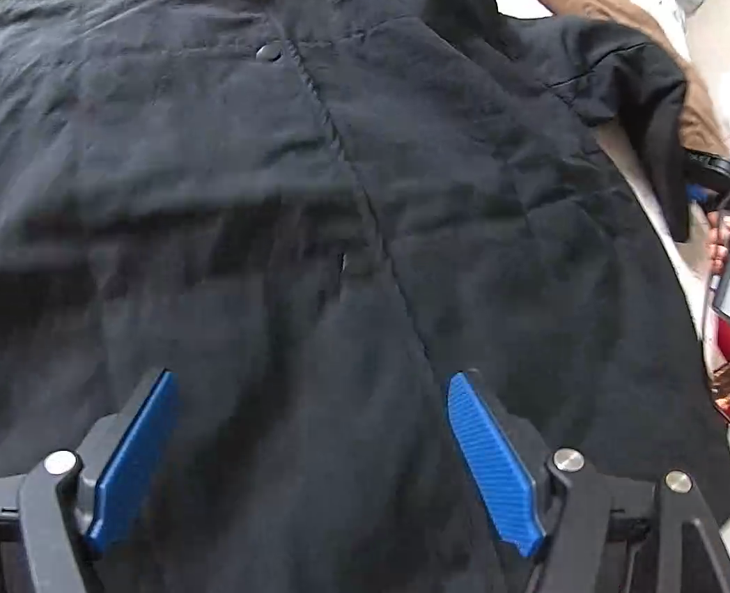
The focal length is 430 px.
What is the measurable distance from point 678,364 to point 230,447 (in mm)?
302

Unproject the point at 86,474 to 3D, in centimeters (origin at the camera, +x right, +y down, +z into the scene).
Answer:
(-5.3, 3.6, 6.6)

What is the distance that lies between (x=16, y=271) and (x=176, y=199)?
87 mm

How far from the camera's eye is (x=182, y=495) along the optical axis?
0.495 ft

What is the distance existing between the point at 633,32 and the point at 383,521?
461mm

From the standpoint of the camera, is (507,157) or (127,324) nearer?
(127,324)

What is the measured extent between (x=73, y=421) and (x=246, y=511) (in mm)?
81

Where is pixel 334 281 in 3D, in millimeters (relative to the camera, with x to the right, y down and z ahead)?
(-15, -7, 207)

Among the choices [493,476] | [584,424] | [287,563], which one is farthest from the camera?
[584,424]

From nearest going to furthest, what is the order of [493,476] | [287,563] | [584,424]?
[493,476] → [287,563] → [584,424]

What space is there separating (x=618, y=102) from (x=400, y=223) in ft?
0.96

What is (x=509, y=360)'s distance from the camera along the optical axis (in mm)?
222

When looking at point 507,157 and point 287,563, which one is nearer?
point 287,563

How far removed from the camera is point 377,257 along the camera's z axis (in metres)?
0.22

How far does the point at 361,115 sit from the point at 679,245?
366mm

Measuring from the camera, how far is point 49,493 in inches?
2.23

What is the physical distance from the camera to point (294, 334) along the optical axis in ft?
0.63

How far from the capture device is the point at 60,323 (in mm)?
154

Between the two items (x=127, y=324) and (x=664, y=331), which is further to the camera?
(x=664, y=331)

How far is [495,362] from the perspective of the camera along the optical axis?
0.718ft

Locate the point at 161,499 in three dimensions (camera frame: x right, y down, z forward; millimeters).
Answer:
(-80, 84, 147)

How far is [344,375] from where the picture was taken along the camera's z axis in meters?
0.19

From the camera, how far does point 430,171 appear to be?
9.47 inches
